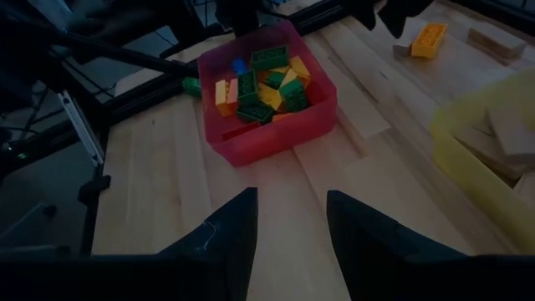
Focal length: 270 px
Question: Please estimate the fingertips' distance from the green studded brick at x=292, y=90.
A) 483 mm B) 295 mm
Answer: B)

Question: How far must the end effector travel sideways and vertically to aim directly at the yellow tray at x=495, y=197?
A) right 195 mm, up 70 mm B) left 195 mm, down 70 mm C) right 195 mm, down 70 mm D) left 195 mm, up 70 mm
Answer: C)

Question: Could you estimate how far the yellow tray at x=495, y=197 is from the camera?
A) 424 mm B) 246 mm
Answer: B)

